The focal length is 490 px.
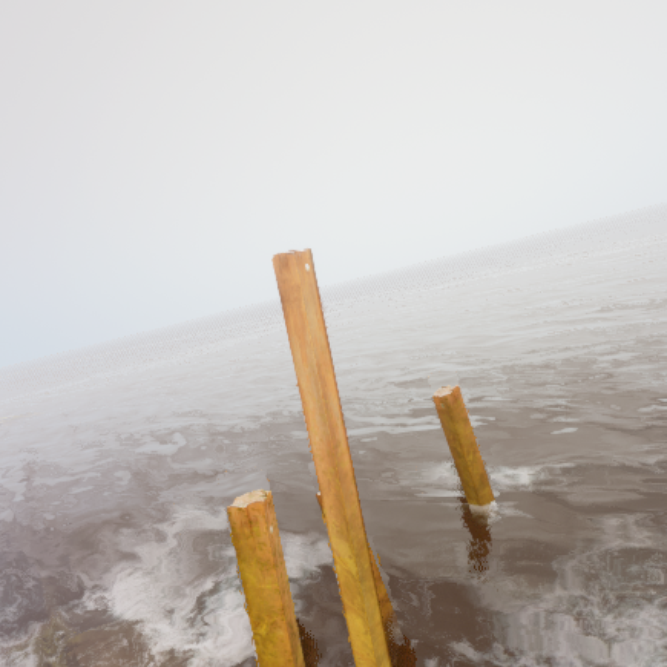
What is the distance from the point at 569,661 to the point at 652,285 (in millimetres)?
34834

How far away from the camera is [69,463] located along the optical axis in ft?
81.8

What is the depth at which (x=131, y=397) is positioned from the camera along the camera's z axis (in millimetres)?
44368

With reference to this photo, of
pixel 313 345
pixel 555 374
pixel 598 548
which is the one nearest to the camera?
pixel 313 345

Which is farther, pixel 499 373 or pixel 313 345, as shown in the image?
pixel 499 373

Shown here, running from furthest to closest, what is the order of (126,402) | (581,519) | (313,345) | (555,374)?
(126,402) > (555,374) > (581,519) > (313,345)

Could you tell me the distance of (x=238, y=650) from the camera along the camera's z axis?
25.4 feet

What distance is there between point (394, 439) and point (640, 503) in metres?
8.11

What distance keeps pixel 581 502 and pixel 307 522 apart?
20.8 ft

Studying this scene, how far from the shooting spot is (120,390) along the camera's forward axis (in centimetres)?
5279

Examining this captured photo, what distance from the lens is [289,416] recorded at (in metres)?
23.3

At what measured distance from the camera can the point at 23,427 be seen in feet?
141

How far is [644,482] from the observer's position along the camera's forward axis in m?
10.2

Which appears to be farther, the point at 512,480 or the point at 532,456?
the point at 532,456

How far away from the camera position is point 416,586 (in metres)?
8.73

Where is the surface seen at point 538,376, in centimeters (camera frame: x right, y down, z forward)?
(829, 177, 1959)

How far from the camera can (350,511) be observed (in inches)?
209

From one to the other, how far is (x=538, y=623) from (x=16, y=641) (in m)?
10.4

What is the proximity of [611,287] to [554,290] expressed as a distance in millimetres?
6998

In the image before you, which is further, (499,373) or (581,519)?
(499,373)

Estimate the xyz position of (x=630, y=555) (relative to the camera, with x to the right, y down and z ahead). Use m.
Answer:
(5.01, 3.76, 8.10)

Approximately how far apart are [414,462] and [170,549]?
22.9 ft

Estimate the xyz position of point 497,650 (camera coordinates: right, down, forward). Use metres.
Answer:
(2.35, 4.55, 6.89)
